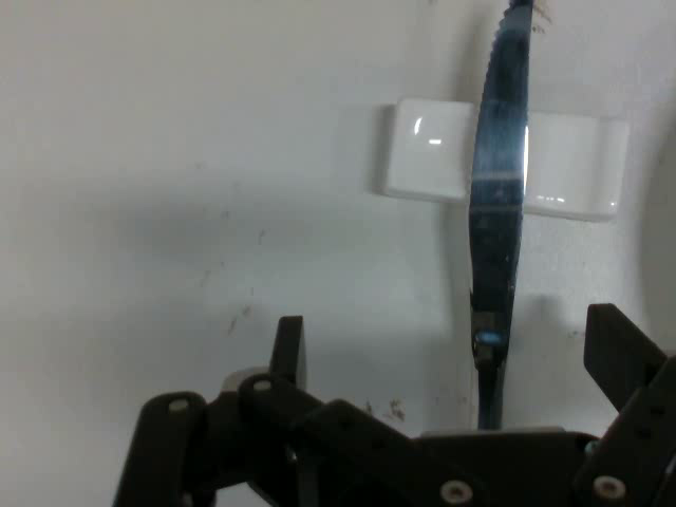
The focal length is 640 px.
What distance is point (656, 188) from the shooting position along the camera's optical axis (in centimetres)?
21.4

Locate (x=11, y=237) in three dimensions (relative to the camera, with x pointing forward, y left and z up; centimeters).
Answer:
(24.7, 12.5, 0.6)

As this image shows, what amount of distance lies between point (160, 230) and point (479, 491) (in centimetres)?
17.9

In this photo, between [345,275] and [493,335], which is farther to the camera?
[345,275]

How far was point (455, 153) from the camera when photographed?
0.208 meters

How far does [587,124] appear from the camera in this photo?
0.201 m

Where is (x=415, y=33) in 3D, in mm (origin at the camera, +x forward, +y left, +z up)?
(228, -27, 78)

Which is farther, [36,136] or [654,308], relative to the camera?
[36,136]

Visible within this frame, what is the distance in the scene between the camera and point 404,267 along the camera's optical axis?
0.746 ft

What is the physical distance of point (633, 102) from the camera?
8.50 inches

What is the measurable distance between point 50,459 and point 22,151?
4.65 inches

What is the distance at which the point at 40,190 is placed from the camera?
246mm

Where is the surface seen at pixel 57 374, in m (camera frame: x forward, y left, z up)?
(0.244, 0.106, -0.046)

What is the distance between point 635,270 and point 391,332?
0.276 feet

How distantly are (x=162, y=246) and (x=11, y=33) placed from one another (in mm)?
102

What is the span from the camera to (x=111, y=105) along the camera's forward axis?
0.796 feet

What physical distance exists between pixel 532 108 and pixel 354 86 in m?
0.063

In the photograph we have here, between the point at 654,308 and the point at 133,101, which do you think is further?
the point at 133,101

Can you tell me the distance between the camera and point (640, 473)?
95 mm

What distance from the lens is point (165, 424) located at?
0.122 m

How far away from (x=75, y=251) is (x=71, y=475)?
85mm
